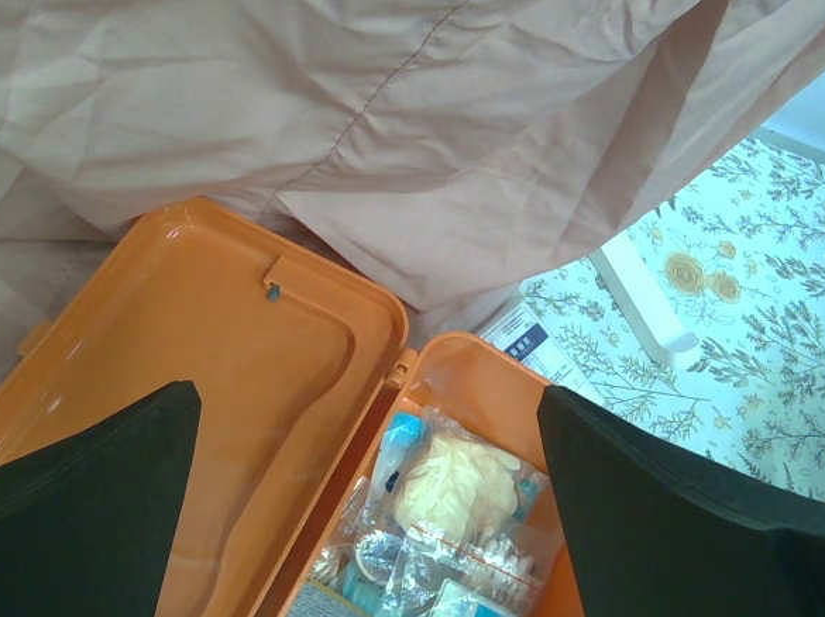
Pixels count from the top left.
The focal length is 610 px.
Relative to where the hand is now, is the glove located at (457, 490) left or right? right
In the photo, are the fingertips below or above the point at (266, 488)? above
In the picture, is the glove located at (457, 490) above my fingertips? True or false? false
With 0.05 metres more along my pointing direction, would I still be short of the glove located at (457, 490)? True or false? true
